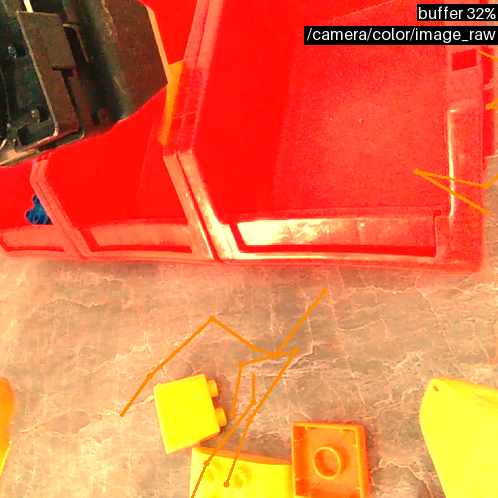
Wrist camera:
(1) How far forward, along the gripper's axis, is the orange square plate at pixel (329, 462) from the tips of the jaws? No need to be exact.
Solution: About 5 cm
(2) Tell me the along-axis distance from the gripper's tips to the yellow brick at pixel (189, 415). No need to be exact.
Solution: About 8 cm
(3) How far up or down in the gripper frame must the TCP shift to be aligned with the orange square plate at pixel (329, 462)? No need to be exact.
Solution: Down: 9 cm
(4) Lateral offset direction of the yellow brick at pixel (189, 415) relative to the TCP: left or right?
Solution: Left
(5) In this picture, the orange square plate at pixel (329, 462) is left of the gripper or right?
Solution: Right
